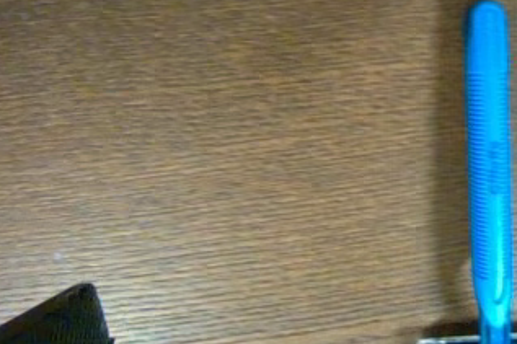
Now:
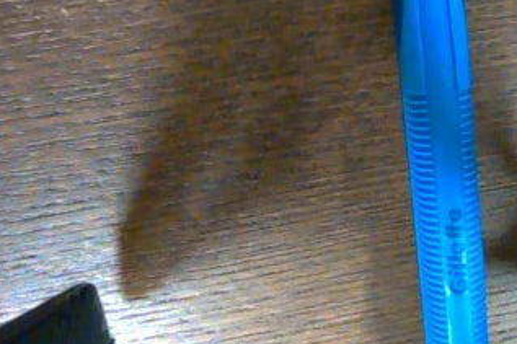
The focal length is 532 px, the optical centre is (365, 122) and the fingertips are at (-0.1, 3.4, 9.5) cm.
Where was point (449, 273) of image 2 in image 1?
[489, 181]
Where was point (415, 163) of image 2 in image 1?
[471, 114]
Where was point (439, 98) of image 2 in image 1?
[490, 75]
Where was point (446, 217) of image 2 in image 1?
[488, 146]
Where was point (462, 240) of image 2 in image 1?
[498, 160]
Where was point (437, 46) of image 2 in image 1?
[490, 46]
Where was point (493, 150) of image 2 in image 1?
[516, 116]
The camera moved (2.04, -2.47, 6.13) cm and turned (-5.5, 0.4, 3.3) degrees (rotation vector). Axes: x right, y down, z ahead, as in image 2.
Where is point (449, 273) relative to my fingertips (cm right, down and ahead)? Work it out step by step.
Same point in image 1: (489, 181)
Lens distortion: small
Without the rotation = (489, 181) rotated by (5.5, -0.4, -3.3) degrees = (486, 123)
Disparity in y = 123 - 273 = -150 px
Pixels from centre = 123 - 122 = 1 px
Depth = (focal length * move down - pixels from centre * move ahead) / disparity = (532 * (-2.47) - 1 * 6.13) / (-150) = (-1314.04 - 6.13) / (-150) = -1320.17 / (-150) = 8.8 cm
Right of the camera = (x - centre x) * depth / focal length = (449 - 365) * 8.8 / 532 = 1.4 cm
Down from the camera = (y - centre y) * depth / focal length = (273 - 122) * 8.8 / 532 = 2.5 cm
From the fingertips = (right, down, depth) - fingertips = (1.4, 2.5, 8.8) - (-0.1, 3.4, 9.5) = (1.5, -0.9, -0.7) cm
Would closing now pinch that exact spot? maybe
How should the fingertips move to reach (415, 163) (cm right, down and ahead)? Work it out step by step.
Same point in image 1: (471, 114)
Lens distortion: small
Without the rotation = (471, 114) rotated by (5.5, -0.4, -3.3) degrees = (466, 57)
Disparity in y = 57 - 163 = -106 px
Pixels from centre = 57 - 122 = -65 px
Depth = (focal length * move down - pixels from centre * move ahead) / disparity = (532 * (-2.47) - (-65) * 6.13) / (-106) = (-1314.04 - (-398.45)) / (-106) = -915.59 / (-106) = 8.6 cm
Right of the camera = (x - centre x) * depth / focal length = (415 - 365) * 8.6 / 532 = 0.8 cm
Down from the camera = (y - centre y) * depth / focal length = (163 - 122) * 8.6 / 532 = 0.7 cm
From the fingertips = (right, down, depth) - fingertips = (0.8, 0.7, 8.6) - (-0.1, 3.4, 9.5) = (0.9, -2.7, -0.9) cm
Would closing now pinch that exact spot? no
